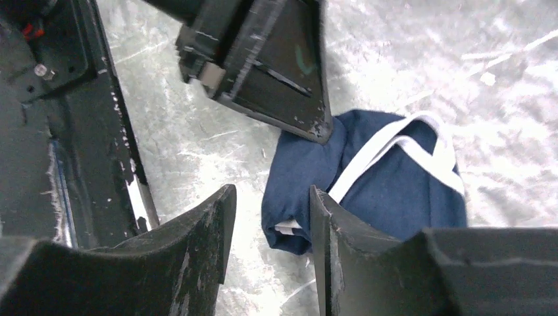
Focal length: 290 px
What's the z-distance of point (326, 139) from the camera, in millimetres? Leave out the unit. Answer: 181
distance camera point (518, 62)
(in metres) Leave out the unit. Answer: 0.194
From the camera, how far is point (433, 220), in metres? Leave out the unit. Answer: 0.176
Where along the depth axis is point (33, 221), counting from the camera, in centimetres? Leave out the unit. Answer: 21.8
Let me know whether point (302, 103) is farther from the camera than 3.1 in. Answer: Yes
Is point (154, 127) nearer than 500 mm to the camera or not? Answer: Yes
